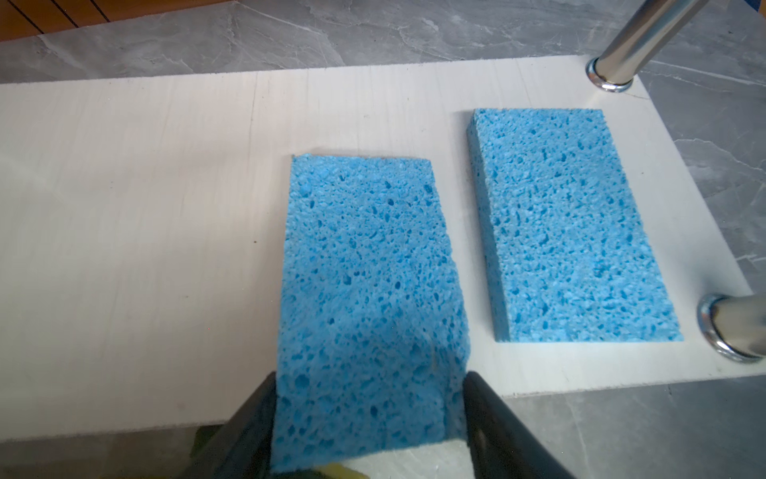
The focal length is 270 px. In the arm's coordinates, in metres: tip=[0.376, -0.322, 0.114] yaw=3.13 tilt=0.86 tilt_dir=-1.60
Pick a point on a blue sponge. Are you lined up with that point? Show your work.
Blue sponge: pixel (365, 270)
Spot straight below the gripper: (371, 390)
Error right in the image ≈ -0.002 m
Error up in the image ≈ 0.040 m
Image right, in the arm's axes = (cos(yaw), sin(yaw)) = (cos(3.13), sin(3.13)) = (-1.000, 0.012)
Image up, in the arm's axes = (-sin(yaw), cos(yaw)) = (-0.012, -1.000)
Move = error right × image right + error up × image up = -0.002 × (-1.000, 0.012) + 0.040 × (-0.012, -1.000) = (0.002, -0.040) m
Target = tip + move = (0.376, -0.322) + (0.002, -0.040) = (0.378, -0.362) m
Length of the move = √(0.002² + (-0.040)²) = 0.040 m
Lined up (within 0.02 m)? 0.040 ≥ 0.02, so no
